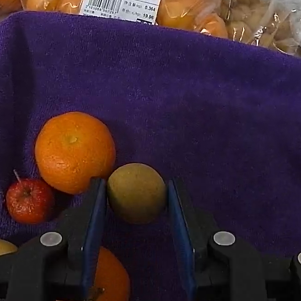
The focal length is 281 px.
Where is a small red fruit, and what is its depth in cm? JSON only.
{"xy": [30, 201], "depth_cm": 11.5}
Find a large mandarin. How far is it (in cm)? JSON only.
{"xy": [74, 151], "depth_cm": 12.1}
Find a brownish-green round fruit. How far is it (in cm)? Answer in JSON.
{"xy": [136, 192], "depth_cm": 11.1}
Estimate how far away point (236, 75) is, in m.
0.18
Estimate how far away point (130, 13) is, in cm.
19.2
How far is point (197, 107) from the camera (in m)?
0.18
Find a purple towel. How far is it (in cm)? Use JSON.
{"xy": [186, 107], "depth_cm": 17.8}
